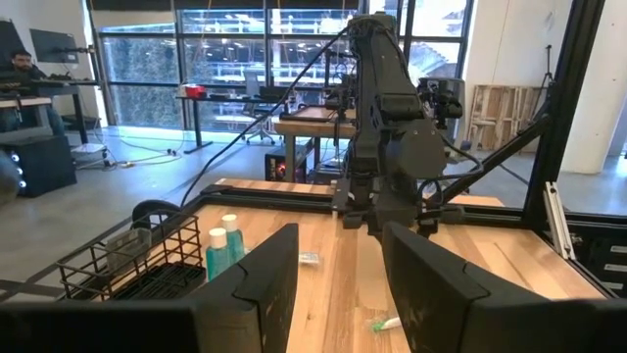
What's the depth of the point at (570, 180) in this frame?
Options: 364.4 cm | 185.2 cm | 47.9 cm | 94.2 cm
364.4 cm
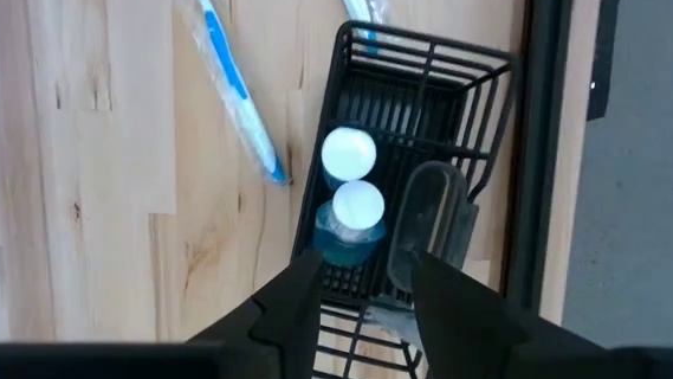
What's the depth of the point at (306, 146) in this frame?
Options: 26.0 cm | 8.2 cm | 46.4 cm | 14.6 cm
26.0 cm
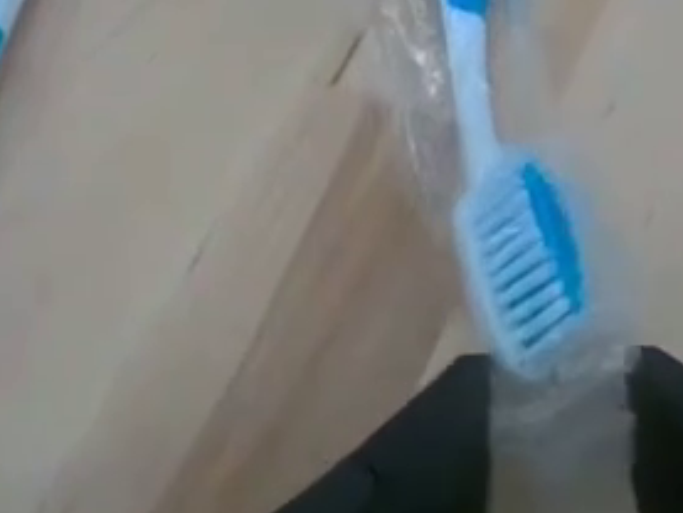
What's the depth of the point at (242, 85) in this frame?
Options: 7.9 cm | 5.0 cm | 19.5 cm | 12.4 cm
12.4 cm
